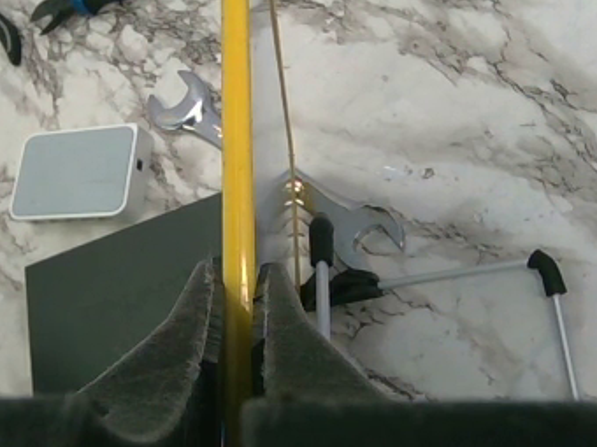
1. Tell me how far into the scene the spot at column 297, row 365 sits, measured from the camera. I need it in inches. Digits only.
3.5
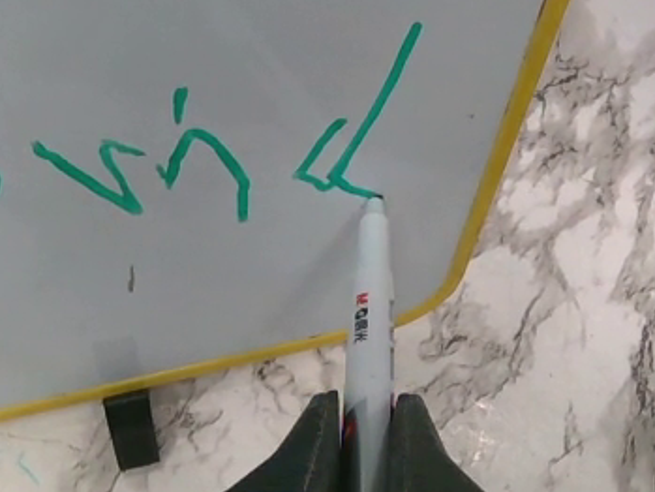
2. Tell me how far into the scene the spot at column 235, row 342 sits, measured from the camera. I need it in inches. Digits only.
9.3
